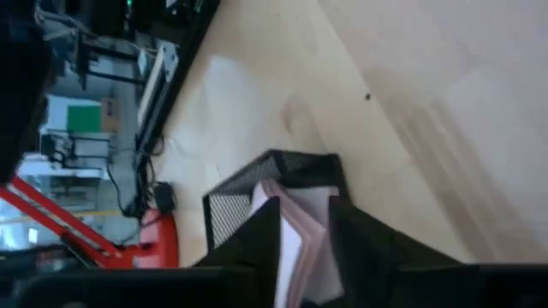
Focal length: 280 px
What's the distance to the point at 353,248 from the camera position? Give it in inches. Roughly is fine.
approx. 3 inches
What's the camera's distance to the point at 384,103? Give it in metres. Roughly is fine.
approx. 0.15 metres
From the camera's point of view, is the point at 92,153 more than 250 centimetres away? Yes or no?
yes
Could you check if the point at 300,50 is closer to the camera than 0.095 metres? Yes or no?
no
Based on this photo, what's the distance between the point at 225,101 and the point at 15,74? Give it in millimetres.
approx. 176 millimetres
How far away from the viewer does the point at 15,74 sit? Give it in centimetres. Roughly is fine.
approx. 16 centimetres
